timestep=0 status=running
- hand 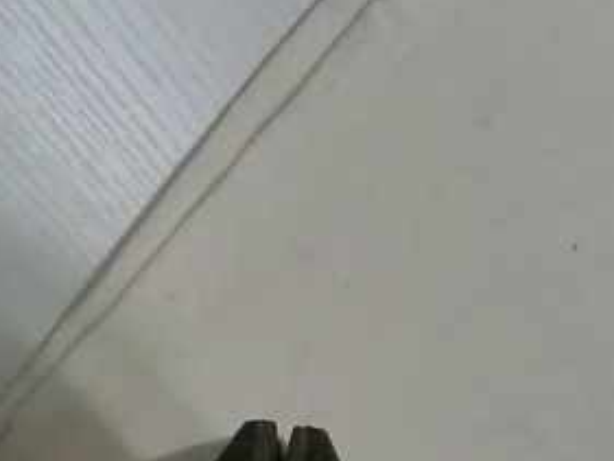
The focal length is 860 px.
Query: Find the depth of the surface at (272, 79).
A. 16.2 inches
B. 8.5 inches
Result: B
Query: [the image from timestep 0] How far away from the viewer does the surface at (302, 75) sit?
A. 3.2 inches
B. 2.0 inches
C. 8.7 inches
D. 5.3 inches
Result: C
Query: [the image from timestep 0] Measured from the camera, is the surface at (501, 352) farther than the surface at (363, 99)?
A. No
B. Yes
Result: B
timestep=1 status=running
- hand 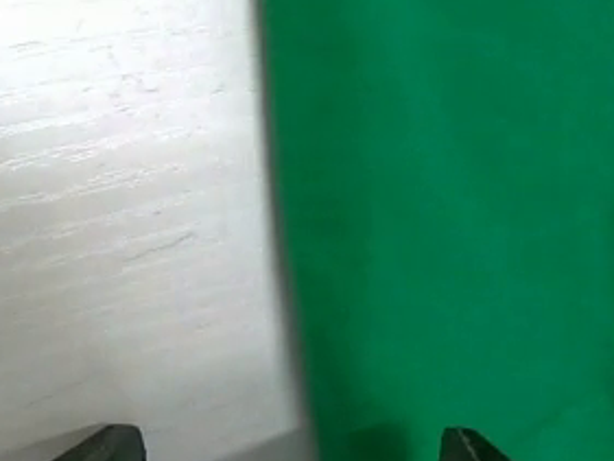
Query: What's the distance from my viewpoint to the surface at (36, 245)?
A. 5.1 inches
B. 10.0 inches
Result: A
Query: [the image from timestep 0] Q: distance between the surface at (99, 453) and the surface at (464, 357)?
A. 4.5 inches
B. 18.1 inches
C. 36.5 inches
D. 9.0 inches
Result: A
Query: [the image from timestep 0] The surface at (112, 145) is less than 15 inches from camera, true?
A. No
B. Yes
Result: B
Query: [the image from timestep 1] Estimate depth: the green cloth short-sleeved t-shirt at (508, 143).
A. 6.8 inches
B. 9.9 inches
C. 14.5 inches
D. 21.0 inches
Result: A
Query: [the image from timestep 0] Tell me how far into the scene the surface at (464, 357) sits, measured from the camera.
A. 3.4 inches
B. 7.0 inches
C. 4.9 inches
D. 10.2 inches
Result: D
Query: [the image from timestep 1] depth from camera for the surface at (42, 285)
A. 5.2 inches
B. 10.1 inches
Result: A
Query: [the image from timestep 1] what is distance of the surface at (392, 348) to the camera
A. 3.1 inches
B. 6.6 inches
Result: B
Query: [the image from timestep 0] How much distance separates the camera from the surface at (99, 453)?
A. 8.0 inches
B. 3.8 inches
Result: A
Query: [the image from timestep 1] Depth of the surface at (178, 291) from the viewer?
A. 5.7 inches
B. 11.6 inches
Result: A
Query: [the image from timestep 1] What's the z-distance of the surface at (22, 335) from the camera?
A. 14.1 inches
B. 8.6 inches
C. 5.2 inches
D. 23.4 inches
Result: C
